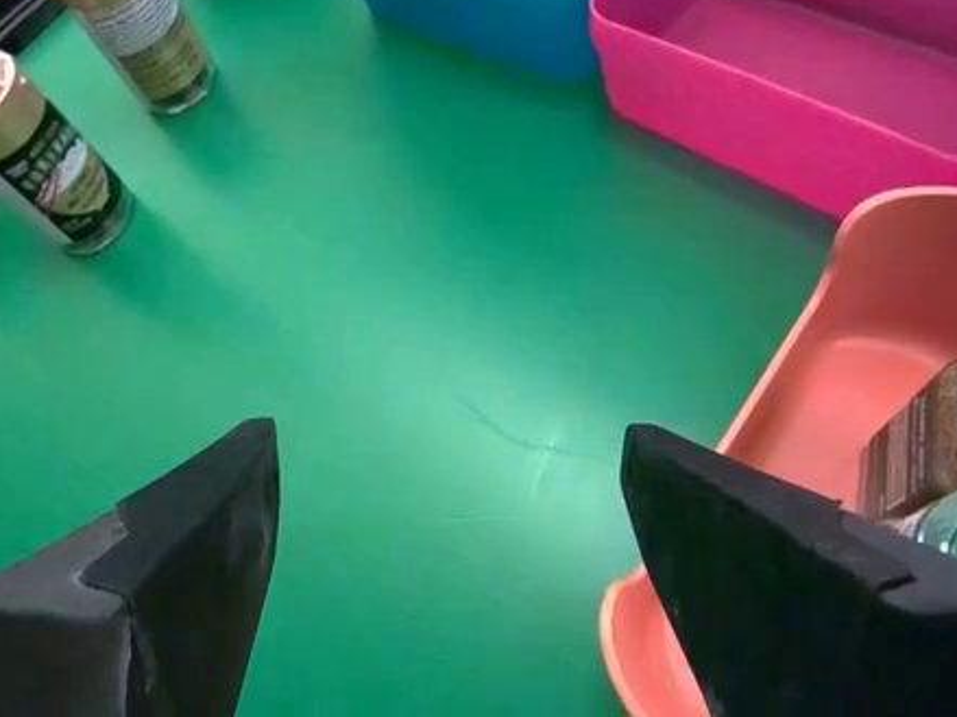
To centre the shallow orange plastic bin at (921, 295) in the photo, should the camera be panned right or left?
=> Right
Suppose a fan blew on the shallow orange plastic bin at (921, 295) from the side that faces the centre of the picture. Which way would it get pushed, right or left?
=> Right
